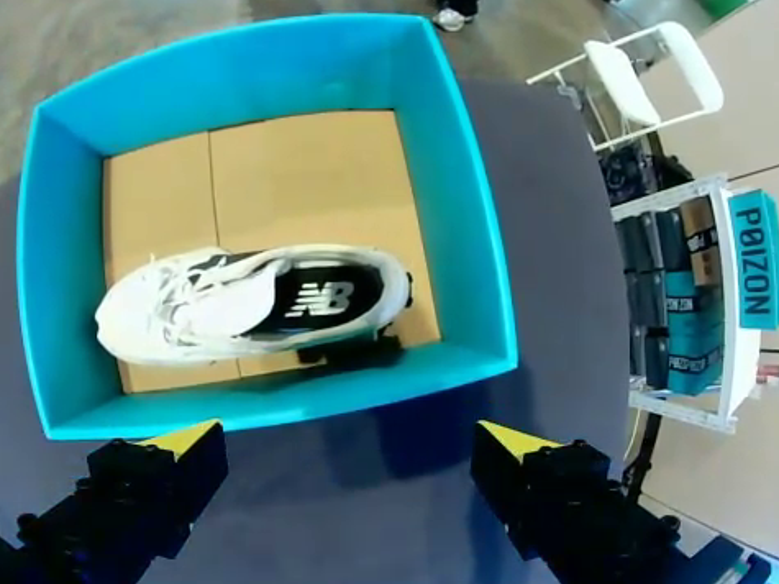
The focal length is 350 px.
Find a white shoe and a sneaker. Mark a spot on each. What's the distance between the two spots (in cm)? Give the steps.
White shoe: at (450, 20), depth: about 114.5 cm
Sneaker: at (209, 304), depth: about 23.7 cm
Gap in the image plane: about 140.7 cm
Depth gap = 114.5 - 23.7 = 90.8 cm
Distance = sqrt(gap in the image plane^2 + depth gap^2) = sqrt(140.7^2 + 90.8^2) = 167.5 cm
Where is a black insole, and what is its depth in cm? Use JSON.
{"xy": [318, 299], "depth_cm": 29.5}
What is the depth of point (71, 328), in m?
0.243
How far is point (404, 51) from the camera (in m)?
0.256
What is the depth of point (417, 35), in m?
0.229
